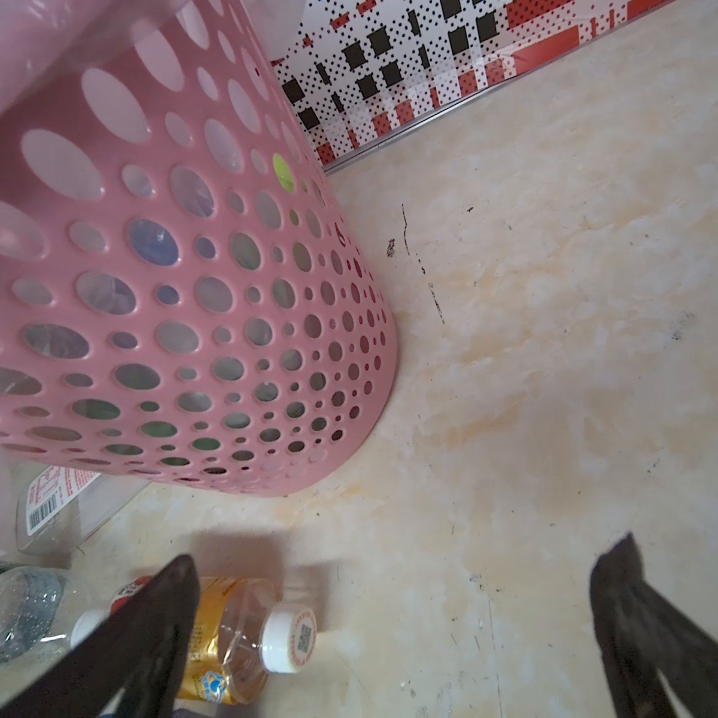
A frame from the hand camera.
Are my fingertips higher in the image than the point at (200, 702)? Yes.
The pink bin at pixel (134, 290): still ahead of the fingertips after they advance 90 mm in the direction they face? No
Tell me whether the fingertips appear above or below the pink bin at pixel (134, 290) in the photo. In the photo, the fingertips are below the pink bin at pixel (134, 290).
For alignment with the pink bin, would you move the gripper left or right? Easy: left.
